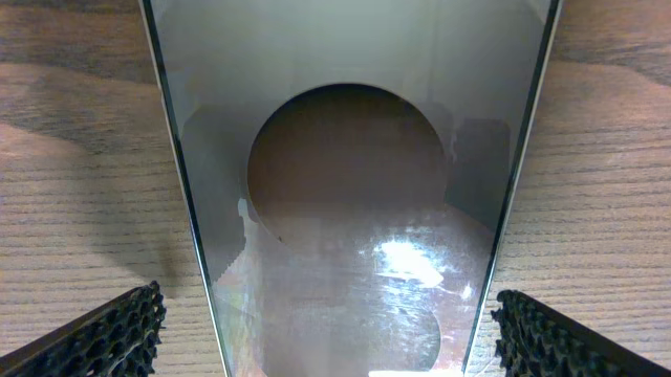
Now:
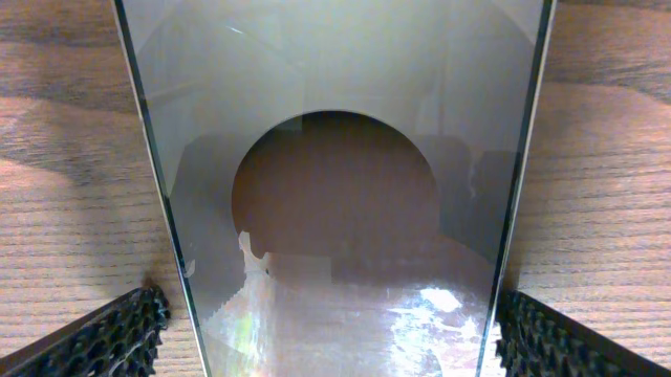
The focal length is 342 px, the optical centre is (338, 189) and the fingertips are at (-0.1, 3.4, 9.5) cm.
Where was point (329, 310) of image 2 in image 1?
[337, 275]
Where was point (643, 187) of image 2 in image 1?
[631, 163]
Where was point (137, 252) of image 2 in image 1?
[150, 221]
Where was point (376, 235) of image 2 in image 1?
[385, 204]
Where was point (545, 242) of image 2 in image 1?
[539, 213]
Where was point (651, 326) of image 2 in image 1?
[629, 291]
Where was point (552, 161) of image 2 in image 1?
[550, 137]
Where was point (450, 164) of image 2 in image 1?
[458, 138]
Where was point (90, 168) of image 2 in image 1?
[104, 137]
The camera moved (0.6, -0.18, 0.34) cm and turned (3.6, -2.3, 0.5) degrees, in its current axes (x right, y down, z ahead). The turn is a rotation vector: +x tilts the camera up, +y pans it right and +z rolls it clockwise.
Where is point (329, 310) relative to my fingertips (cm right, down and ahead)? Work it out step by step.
In image 1: (337, 275)
Lens distortion: small
Corrected for the turn = (337, 275) rotated by (-3.6, 2.3, -0.5) degrees = (352, 298)
Parallax in x = 352 - 329 = 23 px
Pixels from centre = 352 - 338 = 14 px
Depth = (focal length · move right - pixels from centre · move ahead) / parallax = (342 · 0.6 - 14 · 0.34) / 23 = (205.2 - 4.76) / 23 = 200.44 / 23 = 8.7 cm
Right of the camera = (x - centre x) · depth / focal length = (329 - 338) · 8.7 / 342 = -0.2 cm
Down from the camera = (y - centre y) · depth / focal length = (310 - 189) · 8.7 / 342 = 3.1 cm
From the fingertips = (right, down, depth) - fingertips = (-0.2, 3.1, 8.7) - (-0.1, 3.4, 9.5) = (-0.1, -0.3, -0.8) cm
Between the fingers? yes
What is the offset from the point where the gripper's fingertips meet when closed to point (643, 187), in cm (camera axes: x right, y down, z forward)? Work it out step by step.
In image 1: (631, 163)
Lens distortion: small
Corrected for the turn = (631, 163) rotated by (-3.6, 2.3, -0.5) degrees = (655, 181)
Parallax in x = 655 - 643 = 12 px
Pixels from centre = 655 - 338 = 317 px
Depth = (focal length · move right - pixels from centre · move ahead) / parallax = (342 · 0.6 - 317 · 0.34) / 12 = (205.2 - 107.78) / 12 = 97.42 / 12 = 8.1 cm
Right of the camera = (x - centre x) · depth / focal length = (643 - 338) · 8.1 / 342 = 7.2 cm
Down from the camera = (y - centre y) · depth / focal length = (187 - 189) · 8.1 / 342 = 0.0 cm
From the fingertips = (right, down, depth) - fingertips = (7.2, 0.0, 8.1) - (-0.1, 3.4, 9.5) = (7.3, -3.4, -1.4) cm
Between the fingers? no
